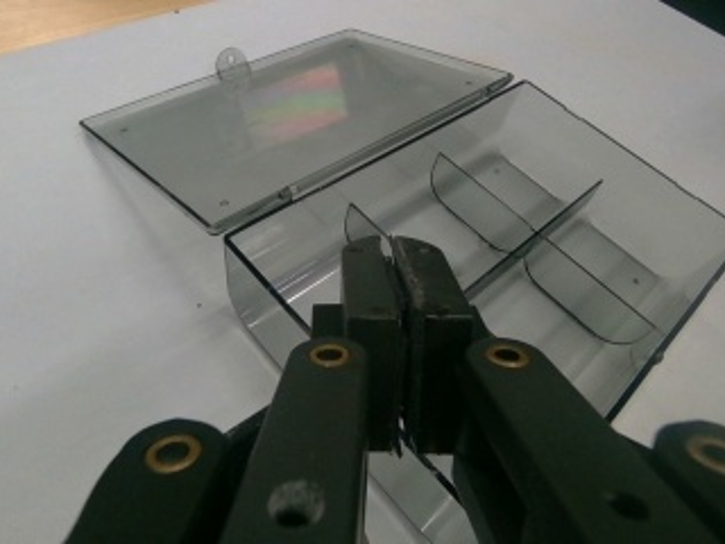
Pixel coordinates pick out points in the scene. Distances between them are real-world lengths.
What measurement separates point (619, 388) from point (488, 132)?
0.464 feet

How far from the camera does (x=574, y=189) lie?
265mm

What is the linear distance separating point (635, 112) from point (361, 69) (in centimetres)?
19.0

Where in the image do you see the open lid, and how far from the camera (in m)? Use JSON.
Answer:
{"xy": [300, 112], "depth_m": 0.274}

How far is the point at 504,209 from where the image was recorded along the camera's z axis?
26.0cm

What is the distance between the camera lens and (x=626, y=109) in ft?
1.120

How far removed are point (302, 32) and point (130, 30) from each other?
107mm

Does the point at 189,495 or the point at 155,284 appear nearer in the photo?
the point at 189,495

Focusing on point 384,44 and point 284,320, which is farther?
point 384,44

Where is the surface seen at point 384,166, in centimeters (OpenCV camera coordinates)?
(0.9, -4.4, 20.6)

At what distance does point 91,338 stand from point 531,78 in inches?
12.41

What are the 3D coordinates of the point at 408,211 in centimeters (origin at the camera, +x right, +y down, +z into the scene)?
(2.3, -3.0, 24.5)

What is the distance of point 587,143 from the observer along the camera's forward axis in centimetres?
24.6

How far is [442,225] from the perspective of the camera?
246 millimetres

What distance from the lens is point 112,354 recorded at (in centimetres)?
17.6

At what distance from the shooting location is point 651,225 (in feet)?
0.796

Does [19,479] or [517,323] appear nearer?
[19,479]

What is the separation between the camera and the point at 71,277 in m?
0.190
